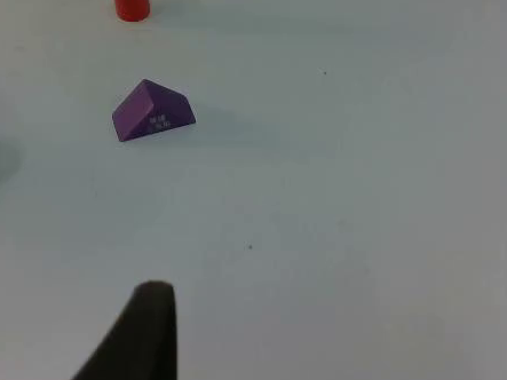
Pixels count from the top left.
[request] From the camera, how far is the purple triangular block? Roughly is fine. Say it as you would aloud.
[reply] Nineteen inches.
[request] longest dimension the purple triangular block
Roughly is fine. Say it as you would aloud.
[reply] Two inches.
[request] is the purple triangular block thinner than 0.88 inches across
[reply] No.
